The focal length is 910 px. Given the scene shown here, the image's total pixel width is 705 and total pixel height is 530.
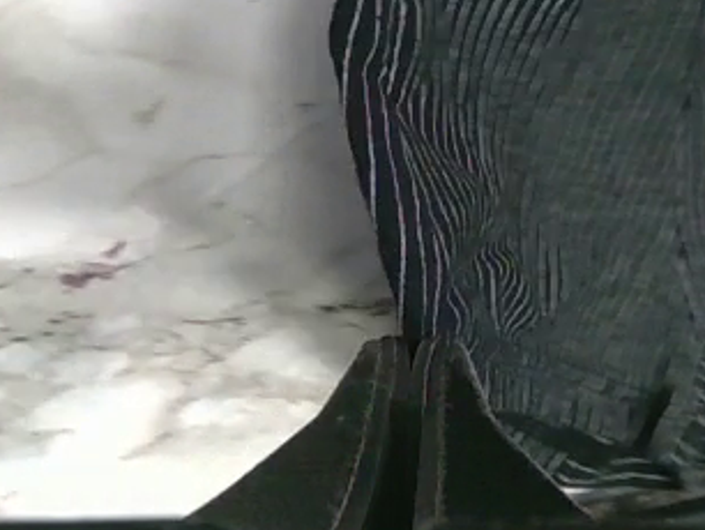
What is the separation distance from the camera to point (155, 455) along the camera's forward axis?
0.706ft

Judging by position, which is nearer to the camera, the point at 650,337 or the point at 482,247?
the point at 482,247

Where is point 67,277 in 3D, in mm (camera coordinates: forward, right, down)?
(191, -57, 2)

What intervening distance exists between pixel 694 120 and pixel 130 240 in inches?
6.36

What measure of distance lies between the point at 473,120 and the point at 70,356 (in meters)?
0.107

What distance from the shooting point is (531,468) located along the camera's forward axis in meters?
0.088

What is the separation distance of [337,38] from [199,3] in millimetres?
31

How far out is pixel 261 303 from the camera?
21.4cm

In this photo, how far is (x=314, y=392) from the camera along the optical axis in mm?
231

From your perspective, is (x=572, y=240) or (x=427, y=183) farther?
(x=572, y=240)

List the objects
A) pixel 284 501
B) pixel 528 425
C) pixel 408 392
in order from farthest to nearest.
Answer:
pixel 528 425 → pixel 408 392 → pixel 284 501

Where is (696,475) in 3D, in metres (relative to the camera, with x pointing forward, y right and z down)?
(0.302, 0.119, 0.073)

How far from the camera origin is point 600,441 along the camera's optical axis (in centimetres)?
27.4

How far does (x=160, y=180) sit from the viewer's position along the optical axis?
19.3 cm

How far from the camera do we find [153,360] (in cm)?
20.7

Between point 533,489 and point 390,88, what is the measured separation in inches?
5.43

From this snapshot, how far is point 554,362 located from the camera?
25.8cm

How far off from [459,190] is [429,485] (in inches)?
5.76

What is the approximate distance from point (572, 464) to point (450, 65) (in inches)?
5.15

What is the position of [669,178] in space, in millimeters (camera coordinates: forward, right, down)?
(257, 93, -25)

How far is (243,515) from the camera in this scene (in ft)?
0.257

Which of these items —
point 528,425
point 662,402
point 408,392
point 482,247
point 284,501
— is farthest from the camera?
point 662,402

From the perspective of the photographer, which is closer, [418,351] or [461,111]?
[418,351]
